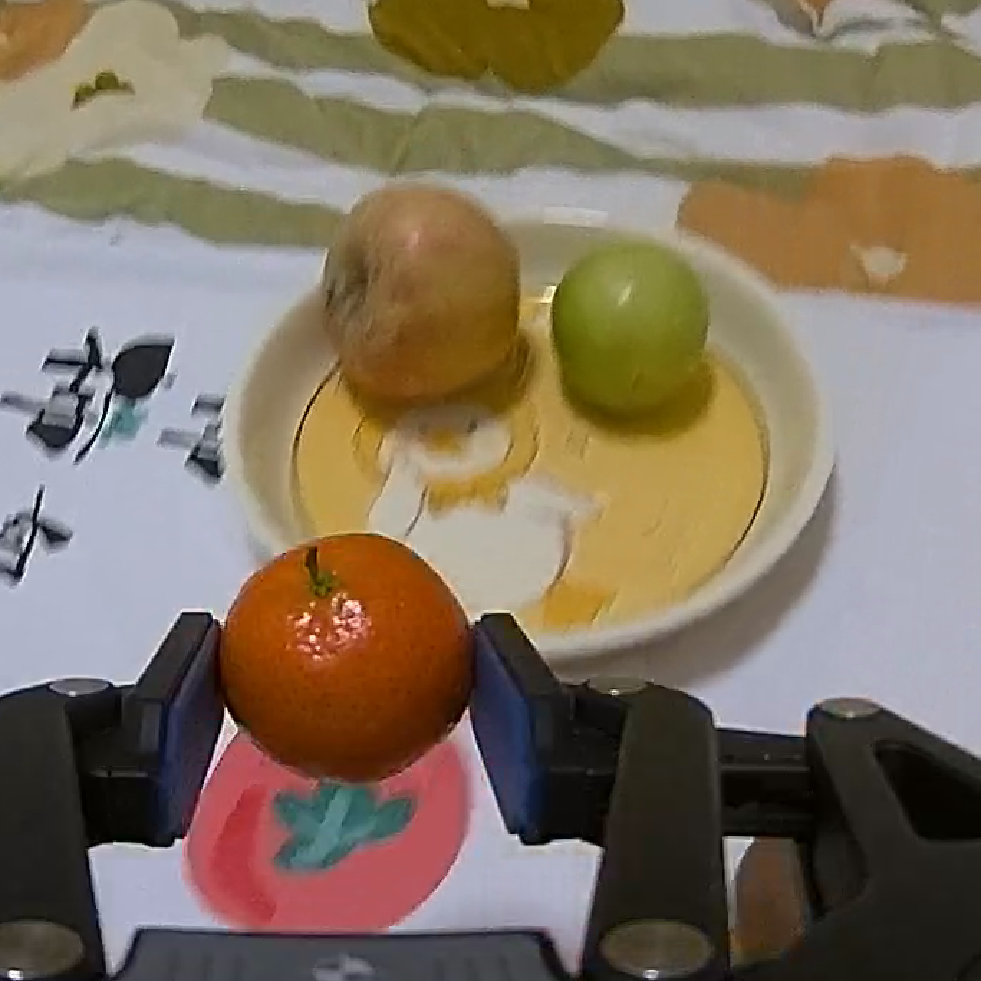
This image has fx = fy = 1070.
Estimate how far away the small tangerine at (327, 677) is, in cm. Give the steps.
Physical size: about 3.1 cm
Edges: (258, 747), (434, 571)
Apparent size = sqrt((434 - 258)^2 + (747 - 571)^2) = 249 px
Distance = focal length * physical size / apparent size = 1070 * 3.1 / 249 = 13.3 cm
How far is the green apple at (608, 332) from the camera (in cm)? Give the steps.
Physical size: about 5.4 cm
Edges: (552, 332), (708, 332)
Apparent size = 708 - 552 = 156 px
Distance = focal length * physical size / apparent size = 1070 * 5.4 / 156 = 37.0 cm
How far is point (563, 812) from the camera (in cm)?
9.7
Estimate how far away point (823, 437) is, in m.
0.309
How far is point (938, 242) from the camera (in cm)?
66.7
